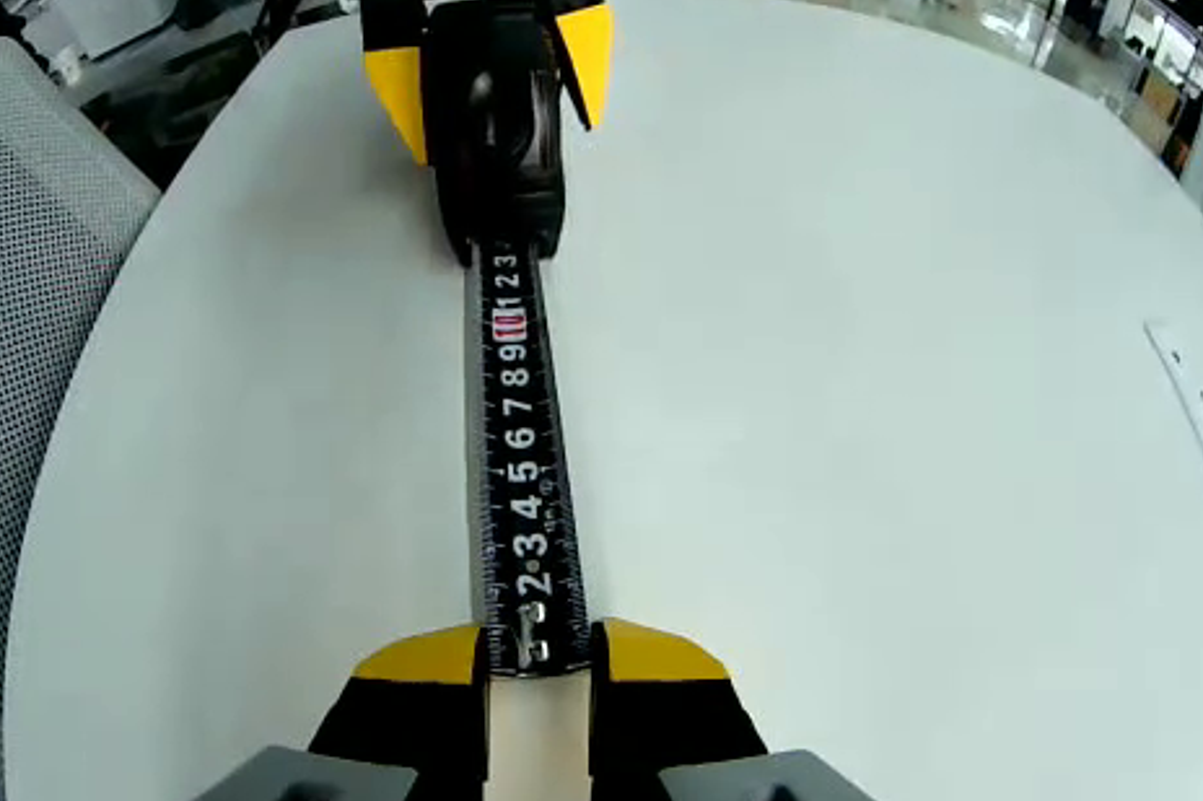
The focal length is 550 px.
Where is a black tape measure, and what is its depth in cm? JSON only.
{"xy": [527, 524], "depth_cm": 12.6}
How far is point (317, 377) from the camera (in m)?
0.18
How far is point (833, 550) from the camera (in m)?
0.13
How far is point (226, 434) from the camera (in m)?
0.16
